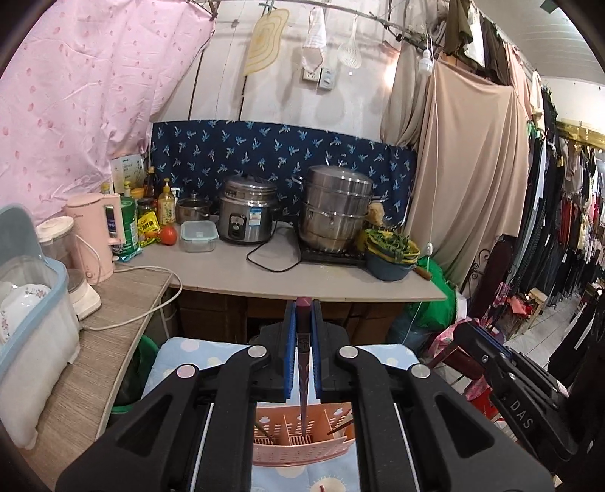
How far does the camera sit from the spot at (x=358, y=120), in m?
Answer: That's 1.165 metres.
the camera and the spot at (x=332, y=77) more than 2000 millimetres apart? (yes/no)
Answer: no
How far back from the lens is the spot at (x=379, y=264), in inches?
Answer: The spot at (x=379, y=264) sits about 34.5 inches away.
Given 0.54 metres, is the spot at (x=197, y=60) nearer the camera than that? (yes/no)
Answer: no
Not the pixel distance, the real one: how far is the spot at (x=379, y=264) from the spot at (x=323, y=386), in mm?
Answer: Just about 865 millimetres.
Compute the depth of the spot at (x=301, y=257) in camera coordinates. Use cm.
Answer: Roughly 91.5 centimetres.
